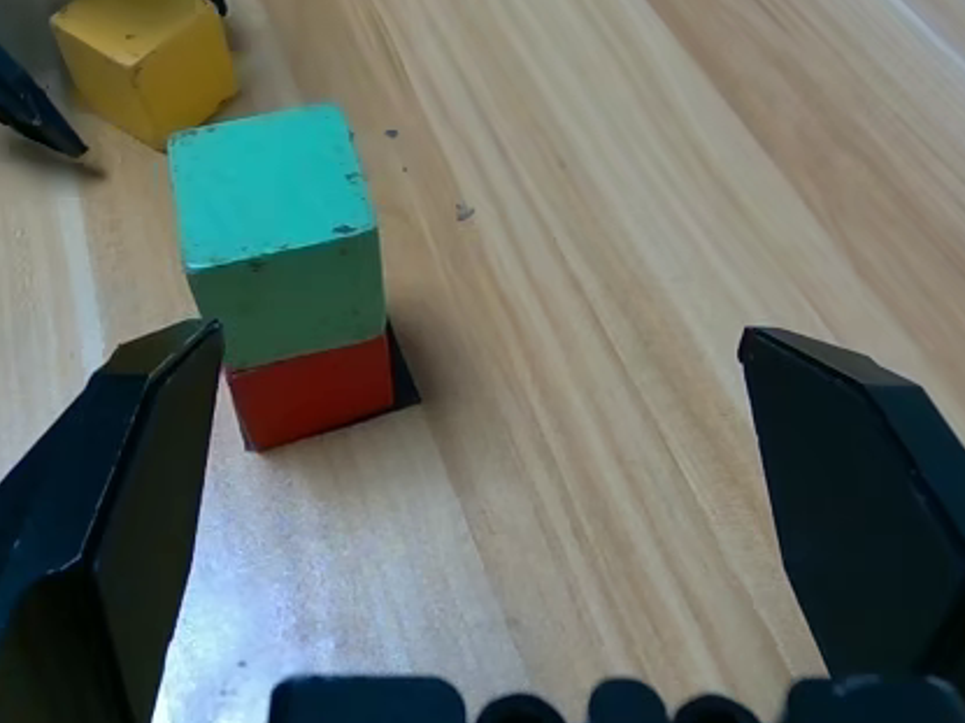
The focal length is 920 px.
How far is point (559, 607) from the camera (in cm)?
21.2
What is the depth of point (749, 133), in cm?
29.3
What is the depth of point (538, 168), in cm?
29.2
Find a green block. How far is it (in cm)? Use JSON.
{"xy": [282, 259], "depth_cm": 18.9}
